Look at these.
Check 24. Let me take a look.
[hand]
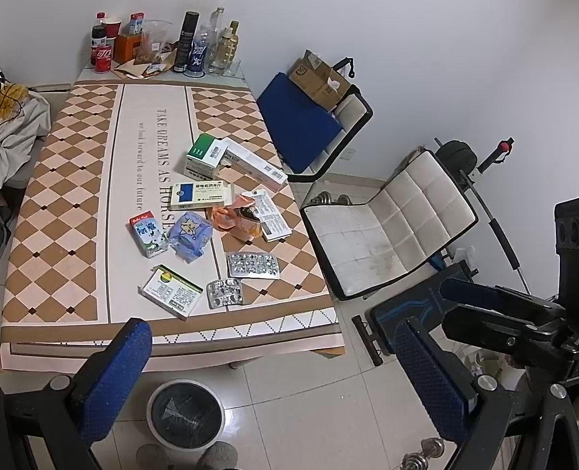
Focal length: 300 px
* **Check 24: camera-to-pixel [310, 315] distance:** 540 mm.
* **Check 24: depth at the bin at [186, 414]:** 856 mm.
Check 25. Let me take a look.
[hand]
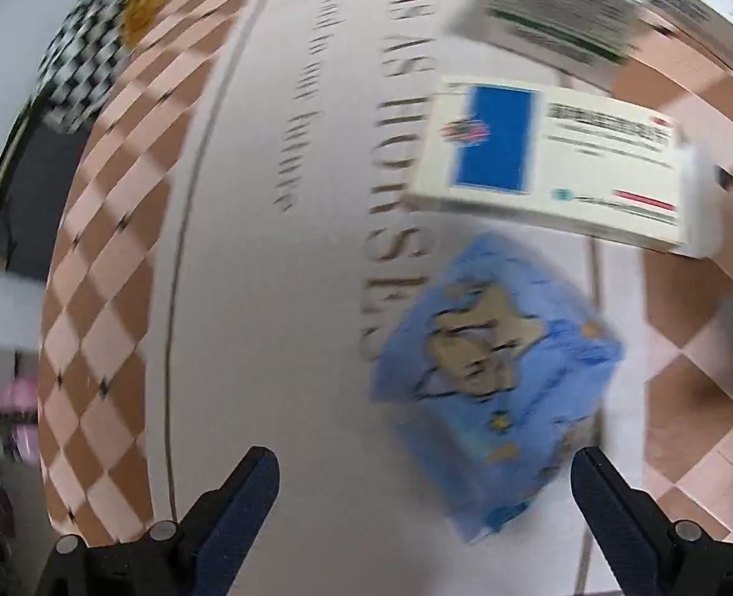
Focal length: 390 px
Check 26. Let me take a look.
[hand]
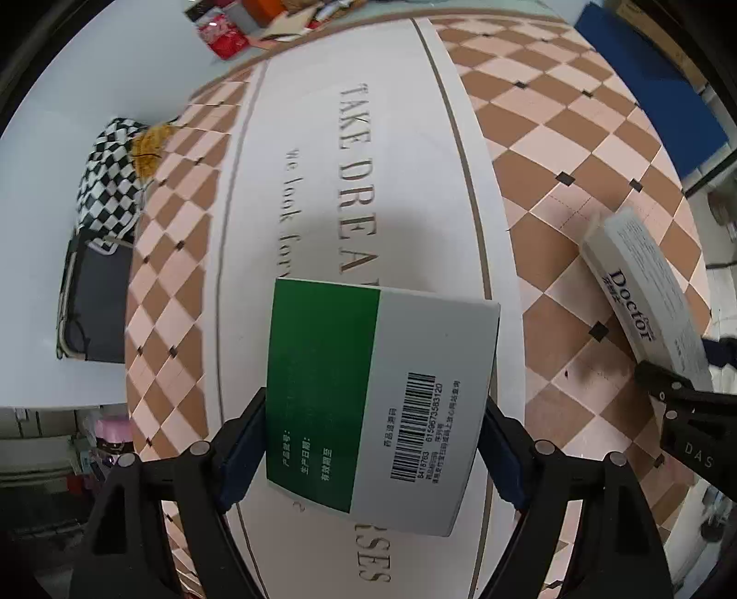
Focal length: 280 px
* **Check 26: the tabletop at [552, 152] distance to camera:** 157 mm.
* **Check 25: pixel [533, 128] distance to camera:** 156 mm.
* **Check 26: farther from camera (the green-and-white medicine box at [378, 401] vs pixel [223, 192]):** Pixel [223, 192].
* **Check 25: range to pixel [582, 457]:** 91 mm.
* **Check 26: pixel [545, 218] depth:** 157 mm.
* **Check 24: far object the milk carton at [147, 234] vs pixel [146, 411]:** Pixel [146, 411].
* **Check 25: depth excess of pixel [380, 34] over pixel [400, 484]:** 64 mm.
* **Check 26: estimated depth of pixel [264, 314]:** 205 mm.
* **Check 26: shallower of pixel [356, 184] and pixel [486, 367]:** Pixel [486, 367].
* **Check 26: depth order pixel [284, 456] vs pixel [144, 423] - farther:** Pixel [144, 423].
